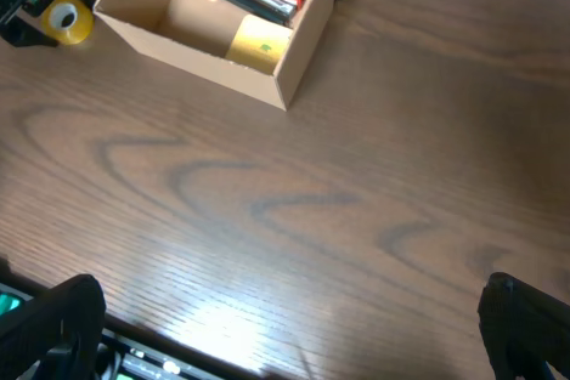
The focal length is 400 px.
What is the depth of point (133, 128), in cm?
44.9
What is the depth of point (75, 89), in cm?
46.4
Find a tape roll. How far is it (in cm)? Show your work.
Location: (66, 17)
Endpoints: (52, 36), (84, 5)
Size in pixels = √((84 − 52)² + (36 − 5)²) = 45 px
Actual size ≈ 5.3 cm
Depth = focal length × actual size / size in pixels = 400 × 5.3 / 45 = 47.1 cm
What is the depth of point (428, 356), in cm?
38.1
